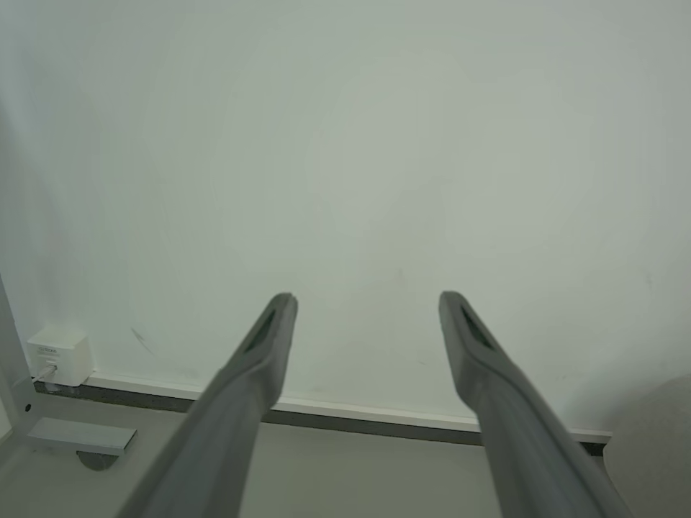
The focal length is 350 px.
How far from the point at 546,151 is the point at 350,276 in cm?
36.1

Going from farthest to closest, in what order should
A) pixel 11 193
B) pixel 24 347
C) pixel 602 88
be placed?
pixel 24 347 → pixel 11 193 → pixel 602 88

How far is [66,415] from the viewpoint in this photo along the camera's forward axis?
67.8 centimetres

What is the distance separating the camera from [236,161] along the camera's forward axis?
54.7 cm

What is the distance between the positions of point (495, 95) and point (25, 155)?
72.1 centimetres

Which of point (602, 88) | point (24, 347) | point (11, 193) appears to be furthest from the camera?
point (24, 347)

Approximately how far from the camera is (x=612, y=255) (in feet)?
1.887

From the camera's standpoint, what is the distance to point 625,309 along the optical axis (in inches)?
24.10

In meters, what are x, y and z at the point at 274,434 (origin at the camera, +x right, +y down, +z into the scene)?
(-0.145, 0.360, 0.709)

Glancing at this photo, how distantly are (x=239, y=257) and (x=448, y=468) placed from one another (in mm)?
577

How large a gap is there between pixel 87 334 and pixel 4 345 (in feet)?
0.528

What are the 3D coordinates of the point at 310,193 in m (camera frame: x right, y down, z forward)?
(-0.055, -0.102, 0.560)

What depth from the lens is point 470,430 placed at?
71.4 centimetres

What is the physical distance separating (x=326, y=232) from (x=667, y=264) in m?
0.594

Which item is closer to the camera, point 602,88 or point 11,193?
point 602,88

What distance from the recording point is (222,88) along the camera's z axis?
20.17 inches

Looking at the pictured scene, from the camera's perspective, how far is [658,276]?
58.6 centimetres

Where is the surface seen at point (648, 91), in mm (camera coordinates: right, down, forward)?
(435, -243, 484)

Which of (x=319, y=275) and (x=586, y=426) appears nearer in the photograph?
(x=319, y=275)

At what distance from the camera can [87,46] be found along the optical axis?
0.500m

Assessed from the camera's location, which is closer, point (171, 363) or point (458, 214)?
point (458, 214)

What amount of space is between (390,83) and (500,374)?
507 millimetres

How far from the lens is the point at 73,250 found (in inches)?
24.01
